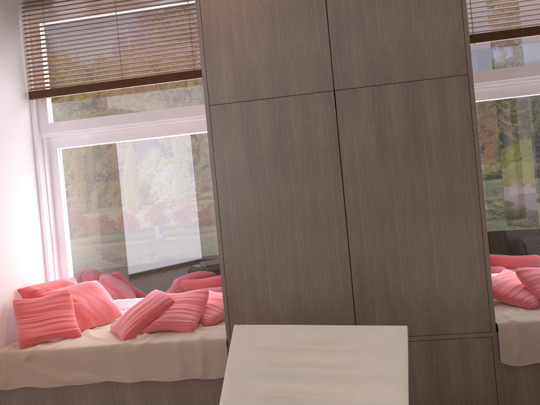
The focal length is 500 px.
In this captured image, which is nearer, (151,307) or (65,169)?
(151,307)

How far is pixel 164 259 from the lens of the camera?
11.6ft

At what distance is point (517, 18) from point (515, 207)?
119cm

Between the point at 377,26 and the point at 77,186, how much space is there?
7.67ft

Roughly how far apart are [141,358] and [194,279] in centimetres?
81

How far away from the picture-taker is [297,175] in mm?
2672

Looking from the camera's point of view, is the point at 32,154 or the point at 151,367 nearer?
the point at 151,367

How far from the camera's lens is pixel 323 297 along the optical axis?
2665 mm

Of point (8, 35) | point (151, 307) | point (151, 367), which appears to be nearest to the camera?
point (151, 367)

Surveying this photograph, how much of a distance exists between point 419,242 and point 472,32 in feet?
4.69

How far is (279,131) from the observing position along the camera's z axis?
8.80 feet

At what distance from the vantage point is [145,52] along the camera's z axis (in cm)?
337

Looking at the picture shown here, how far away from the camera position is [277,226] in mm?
2692

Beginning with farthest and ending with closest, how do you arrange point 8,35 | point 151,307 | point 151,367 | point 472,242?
point 8,35
point 151,307
point 151,367
point 472,242

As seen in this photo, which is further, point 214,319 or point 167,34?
point 167,34

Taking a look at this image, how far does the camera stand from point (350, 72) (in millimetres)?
2622

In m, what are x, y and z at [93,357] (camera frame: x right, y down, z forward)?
(-0.99, 0.87, 2.83)

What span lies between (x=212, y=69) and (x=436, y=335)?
1840mm

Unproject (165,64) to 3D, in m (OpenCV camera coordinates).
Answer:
(-0.72, -0.95, 3.45)

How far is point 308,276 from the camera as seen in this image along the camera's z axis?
8.77 feet

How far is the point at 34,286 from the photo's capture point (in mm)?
3263

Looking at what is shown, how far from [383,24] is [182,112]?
1.47 metres

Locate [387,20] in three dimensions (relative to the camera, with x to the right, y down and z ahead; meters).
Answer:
(0.61, -0.94, 2.59)
